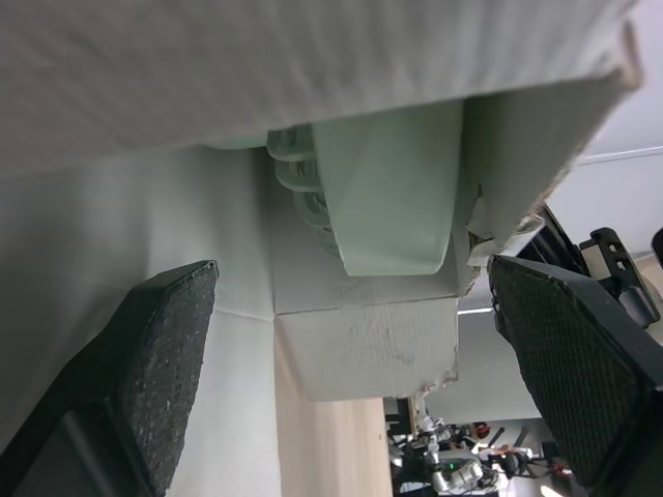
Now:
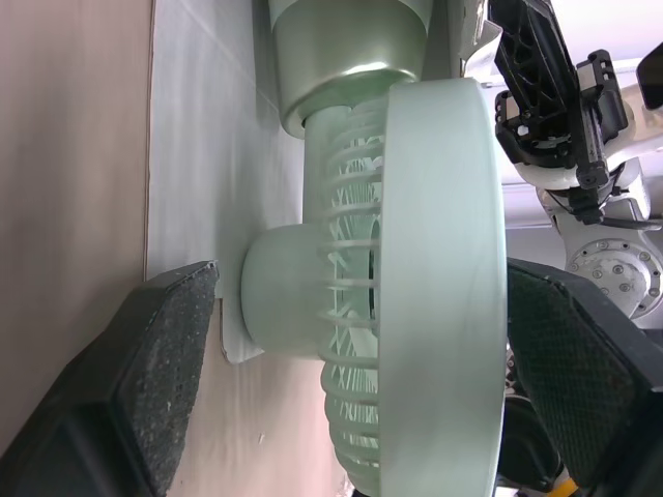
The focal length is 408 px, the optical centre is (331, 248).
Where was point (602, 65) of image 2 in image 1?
[611, 249]
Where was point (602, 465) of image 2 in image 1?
on the gripper
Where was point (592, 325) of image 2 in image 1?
on the gripper
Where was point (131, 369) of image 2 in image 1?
on the gripper
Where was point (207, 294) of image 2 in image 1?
on the gripper
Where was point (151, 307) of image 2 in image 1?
on the gripper
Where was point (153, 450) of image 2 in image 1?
on the gripper
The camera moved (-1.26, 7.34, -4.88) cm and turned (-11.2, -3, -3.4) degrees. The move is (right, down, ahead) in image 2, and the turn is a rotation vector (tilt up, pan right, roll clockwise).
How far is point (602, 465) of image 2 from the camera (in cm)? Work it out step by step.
In image 1: it moves with the camera, so can't triangulate
Depth ~ 6.3 cm
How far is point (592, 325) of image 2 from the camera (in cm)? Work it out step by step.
In image 1: it moves with the camera, so can't triangulate
Depth ~ 6.4 cm
